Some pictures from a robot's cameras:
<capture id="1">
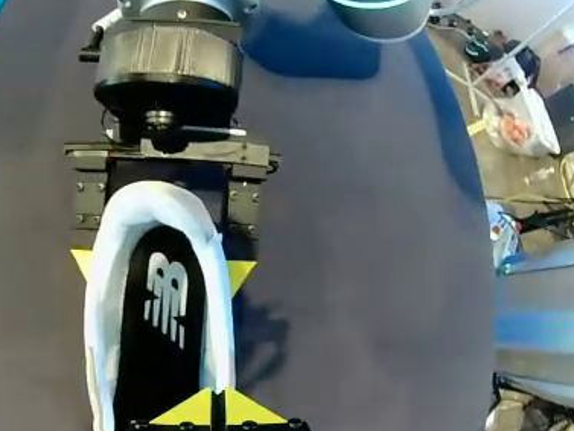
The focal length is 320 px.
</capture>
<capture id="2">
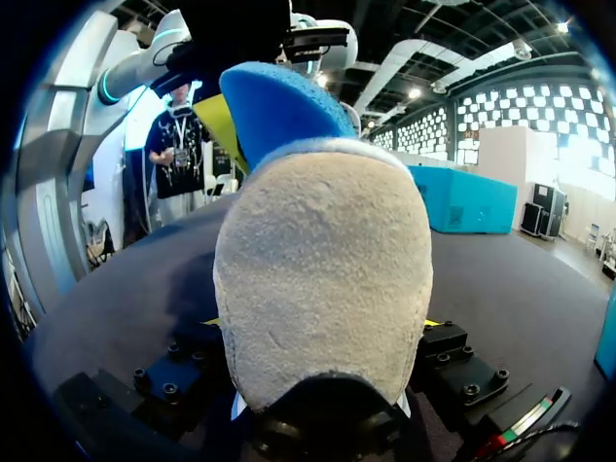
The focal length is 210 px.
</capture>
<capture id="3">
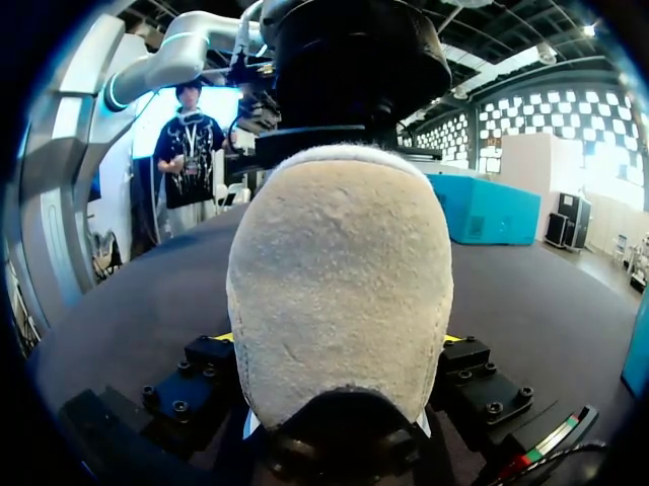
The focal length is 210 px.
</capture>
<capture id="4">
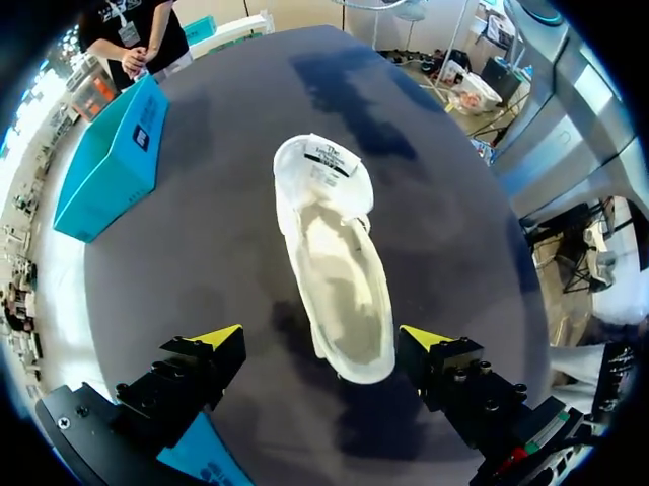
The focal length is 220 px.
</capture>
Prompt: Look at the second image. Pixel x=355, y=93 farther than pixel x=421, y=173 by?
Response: 208.8 inches.

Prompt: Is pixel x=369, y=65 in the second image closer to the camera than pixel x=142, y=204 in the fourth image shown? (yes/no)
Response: No.

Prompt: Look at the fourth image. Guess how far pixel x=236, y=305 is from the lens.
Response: 10.5 inches.

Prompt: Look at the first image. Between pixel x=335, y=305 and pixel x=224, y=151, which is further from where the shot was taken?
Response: Pixel x=335, y=305.

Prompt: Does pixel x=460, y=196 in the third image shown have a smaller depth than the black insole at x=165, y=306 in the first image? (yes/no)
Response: No.

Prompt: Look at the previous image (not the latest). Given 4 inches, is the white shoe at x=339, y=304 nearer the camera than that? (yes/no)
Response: Yes.

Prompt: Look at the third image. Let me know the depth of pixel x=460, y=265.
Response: 11.5 inches.

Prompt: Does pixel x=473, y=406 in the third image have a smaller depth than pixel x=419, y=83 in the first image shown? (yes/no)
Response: Yes.

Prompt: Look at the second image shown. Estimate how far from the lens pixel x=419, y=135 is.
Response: 227.5 inches.

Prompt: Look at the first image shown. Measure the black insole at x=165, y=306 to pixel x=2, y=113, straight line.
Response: 10.7 inches.

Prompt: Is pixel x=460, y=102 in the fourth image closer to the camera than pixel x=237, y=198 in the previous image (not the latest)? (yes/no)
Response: Yes.

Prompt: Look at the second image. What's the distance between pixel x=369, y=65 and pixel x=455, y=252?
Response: 236.7 inches.

